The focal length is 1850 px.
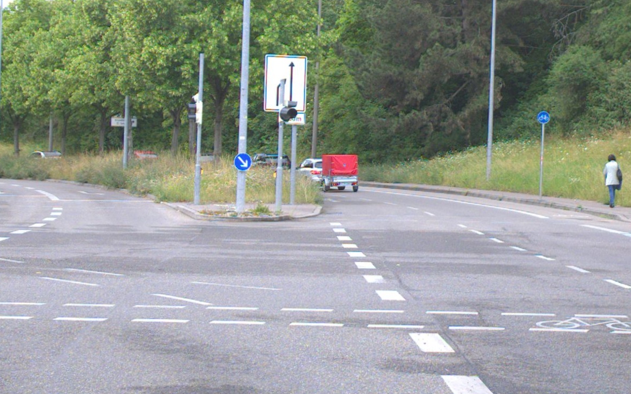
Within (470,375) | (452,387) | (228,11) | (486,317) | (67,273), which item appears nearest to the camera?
(452,387)

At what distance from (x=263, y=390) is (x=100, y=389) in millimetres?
1016

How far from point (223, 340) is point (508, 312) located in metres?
4.24

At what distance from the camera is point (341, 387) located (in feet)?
38.8

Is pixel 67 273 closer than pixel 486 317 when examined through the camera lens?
No

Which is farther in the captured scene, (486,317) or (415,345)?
(486,317)

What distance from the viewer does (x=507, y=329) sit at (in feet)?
53.4

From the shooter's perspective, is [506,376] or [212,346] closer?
[506,376]

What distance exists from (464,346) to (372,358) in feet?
4.06

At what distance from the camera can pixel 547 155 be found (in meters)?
78.1

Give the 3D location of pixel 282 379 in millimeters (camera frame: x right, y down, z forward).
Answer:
(-222, 1205, 12359)

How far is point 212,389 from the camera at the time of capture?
11647mm

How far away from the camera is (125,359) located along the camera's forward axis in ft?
43.5

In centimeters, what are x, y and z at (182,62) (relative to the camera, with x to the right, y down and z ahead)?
(-433, -435, 6036)

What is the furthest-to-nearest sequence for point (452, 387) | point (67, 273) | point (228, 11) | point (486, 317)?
point (228, 11) → point (67, 273) → point (486, 317) → point (452, 387)

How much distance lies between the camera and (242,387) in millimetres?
11731

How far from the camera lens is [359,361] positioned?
1333cm

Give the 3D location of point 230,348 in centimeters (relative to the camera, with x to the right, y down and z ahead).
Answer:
(-65, 116, 1419)

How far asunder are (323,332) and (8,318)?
292 centimetres

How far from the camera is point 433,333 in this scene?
15.7 m

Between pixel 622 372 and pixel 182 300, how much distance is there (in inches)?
268

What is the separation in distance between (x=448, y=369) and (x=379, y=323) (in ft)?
12.0

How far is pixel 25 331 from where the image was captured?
15269 millimetres
